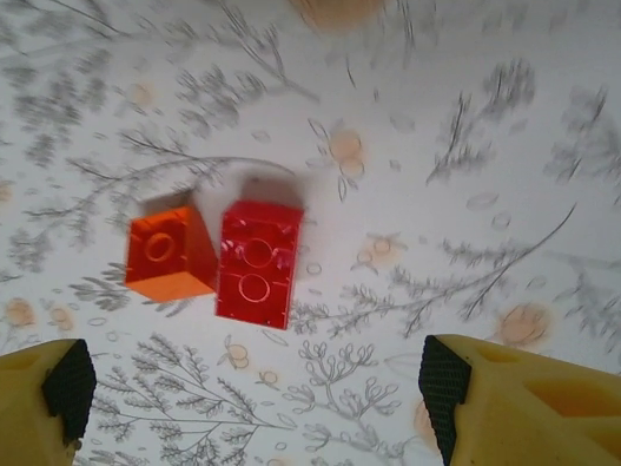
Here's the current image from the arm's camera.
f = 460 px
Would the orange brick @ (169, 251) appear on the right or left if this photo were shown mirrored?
right
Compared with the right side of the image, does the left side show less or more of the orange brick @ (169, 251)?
more
